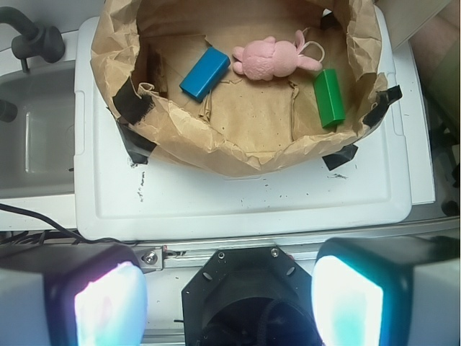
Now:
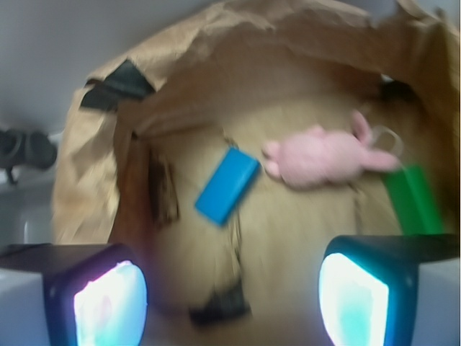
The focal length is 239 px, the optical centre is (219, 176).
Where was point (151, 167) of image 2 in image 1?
[149, 58]
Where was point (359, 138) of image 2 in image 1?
[298, 47]
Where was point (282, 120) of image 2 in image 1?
[249, 35]
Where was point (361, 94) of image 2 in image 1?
[307, 23]
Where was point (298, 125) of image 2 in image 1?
[259, 39]
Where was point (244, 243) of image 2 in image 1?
[213, 116]
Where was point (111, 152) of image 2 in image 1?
[135, 20]
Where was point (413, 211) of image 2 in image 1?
[327, 100]
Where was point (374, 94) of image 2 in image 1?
[315, 24]
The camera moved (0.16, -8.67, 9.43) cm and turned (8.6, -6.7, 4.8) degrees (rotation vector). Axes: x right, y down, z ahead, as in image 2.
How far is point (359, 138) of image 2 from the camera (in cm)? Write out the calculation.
Match in image 1: (298, 47)
Lens distortion: too large to triangulate
Depth ≈ 18.4 cm
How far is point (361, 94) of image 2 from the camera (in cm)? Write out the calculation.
Match in image 1: (307, 23)
Lens distortion: too large to triangulate
Depth ≈ 21.3 cm
